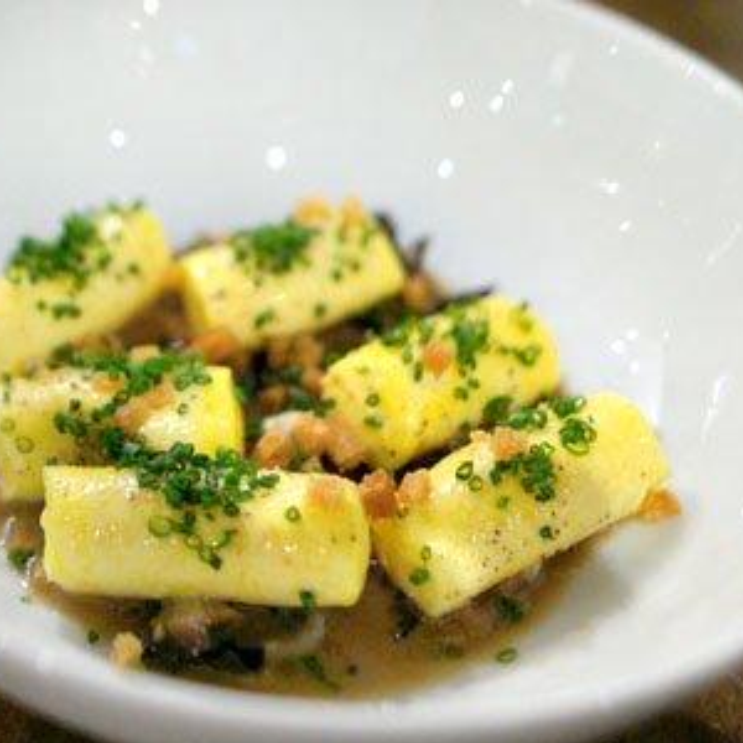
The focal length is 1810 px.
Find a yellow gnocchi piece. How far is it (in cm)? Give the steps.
Pixel: (177, 565)
Edge pixels: (45, 533), (367, 551)
Span in pixels = √((367 − 45)² + (551 − 533)²) = 323 px
True span ≈ 4.9 cm
Depth = focal length × true span / span in pixels = 1810 × 4.9 / 323 = 27.5 cm
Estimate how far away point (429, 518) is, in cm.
28.5
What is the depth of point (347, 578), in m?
0.273
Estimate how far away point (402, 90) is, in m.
0.364
